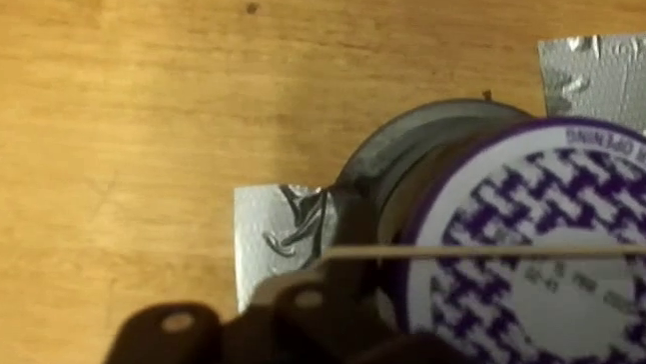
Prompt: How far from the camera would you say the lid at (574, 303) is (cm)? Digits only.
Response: 14.0

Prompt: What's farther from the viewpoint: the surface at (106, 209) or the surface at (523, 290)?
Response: surface at (106, 209)

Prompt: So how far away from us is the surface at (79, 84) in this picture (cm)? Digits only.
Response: 28.1

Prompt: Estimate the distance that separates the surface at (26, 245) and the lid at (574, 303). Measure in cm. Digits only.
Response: 20.9

